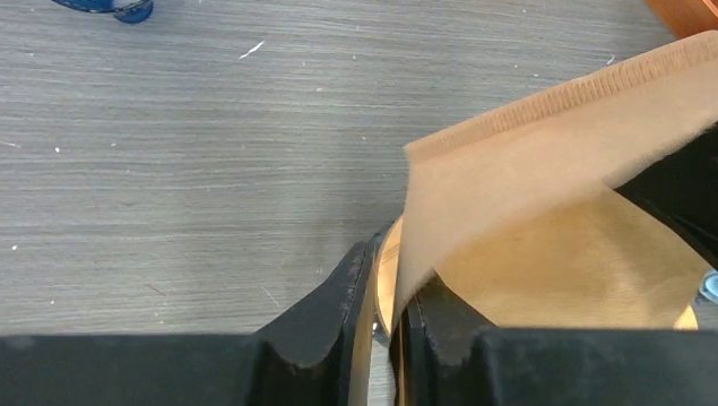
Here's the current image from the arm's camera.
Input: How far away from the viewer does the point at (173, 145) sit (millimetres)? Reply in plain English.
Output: The point at (173, 145) appears at a camera distance of 378 millimetres.
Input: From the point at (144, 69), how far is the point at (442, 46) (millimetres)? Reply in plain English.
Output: Going straight from the point at (144, 69) to the point at (442, 46) covers 247 millimetres.
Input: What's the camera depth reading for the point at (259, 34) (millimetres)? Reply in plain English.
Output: Measured from the camera, the point at (259, 34) is 402 millimetres away.
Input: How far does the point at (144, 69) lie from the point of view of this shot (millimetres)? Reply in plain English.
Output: The camera is separated from the point at (144, 69) by 382 millimetres.
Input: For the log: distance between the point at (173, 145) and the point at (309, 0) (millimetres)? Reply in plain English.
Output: In the real scene, the point at (173, 145) and the point at (309, 0) are separated by 165 millimetres, point to point.
